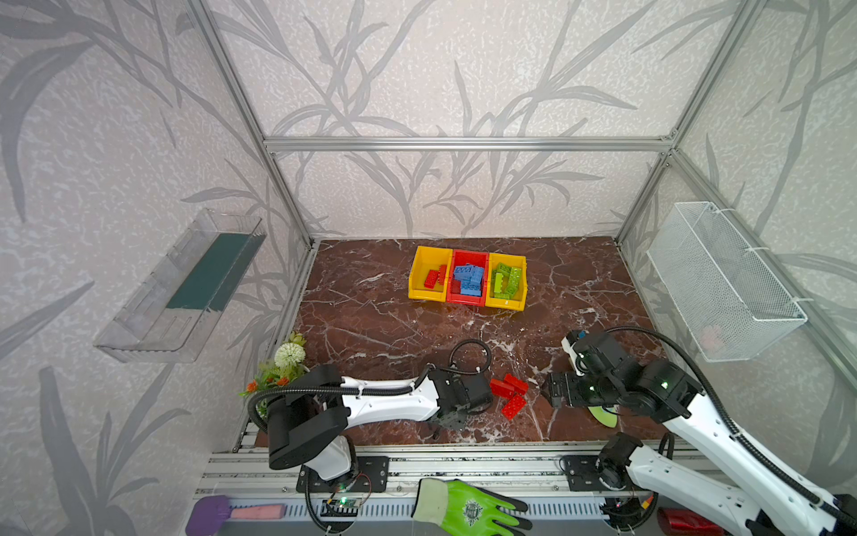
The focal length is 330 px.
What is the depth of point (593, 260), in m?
1.172
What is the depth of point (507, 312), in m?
1.033
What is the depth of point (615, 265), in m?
1.159
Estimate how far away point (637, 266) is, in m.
1.190
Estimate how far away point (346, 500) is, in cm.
72.3
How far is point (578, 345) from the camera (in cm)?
58.5
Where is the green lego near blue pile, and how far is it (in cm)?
(514, 277), 109.0 cm
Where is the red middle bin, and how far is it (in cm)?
(461, 257), 107.6 cm
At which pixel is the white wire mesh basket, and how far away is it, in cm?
(728, 302), 65.0 cm
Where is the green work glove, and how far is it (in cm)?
(455, 507), 70.2 cm
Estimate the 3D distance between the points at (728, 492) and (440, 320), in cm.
70.8
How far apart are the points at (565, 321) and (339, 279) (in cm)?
75.4
